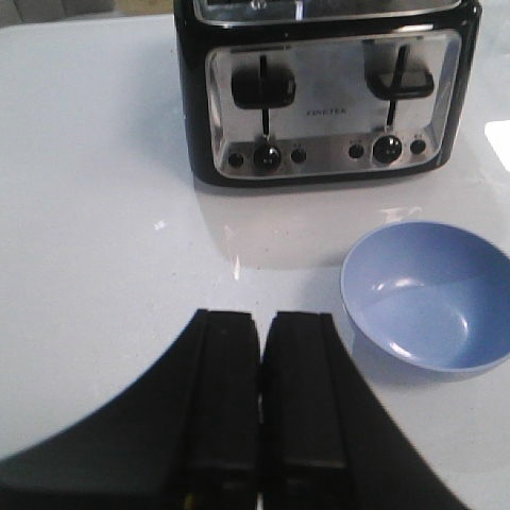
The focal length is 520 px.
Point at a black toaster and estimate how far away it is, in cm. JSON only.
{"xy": [302, 89], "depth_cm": 44.9}
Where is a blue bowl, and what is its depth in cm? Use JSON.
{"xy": [431, 292], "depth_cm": 43.2}
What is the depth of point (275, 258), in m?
0.472
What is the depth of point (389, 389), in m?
0.385
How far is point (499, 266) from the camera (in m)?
0.397
